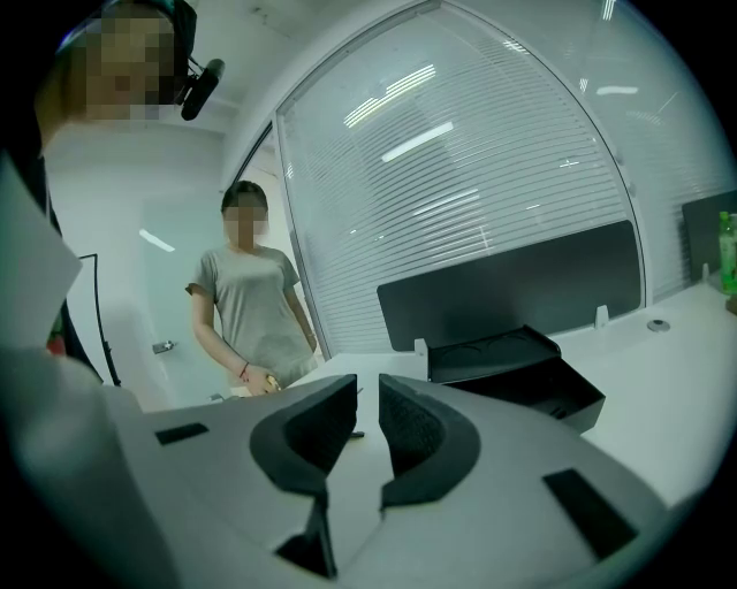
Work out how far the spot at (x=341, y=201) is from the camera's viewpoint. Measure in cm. It's 63.7 centimetres away.
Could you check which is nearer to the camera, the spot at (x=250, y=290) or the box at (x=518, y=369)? The closer one is the box at (x=518, y=369).
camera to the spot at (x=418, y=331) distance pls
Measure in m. I'd say 0.522 metres.
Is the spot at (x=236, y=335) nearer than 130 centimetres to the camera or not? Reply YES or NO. YES.
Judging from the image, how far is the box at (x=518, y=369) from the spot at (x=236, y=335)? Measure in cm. Around 82.6 centimetres.
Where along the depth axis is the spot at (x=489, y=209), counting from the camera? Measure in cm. Depth: 38.8 centimetres.
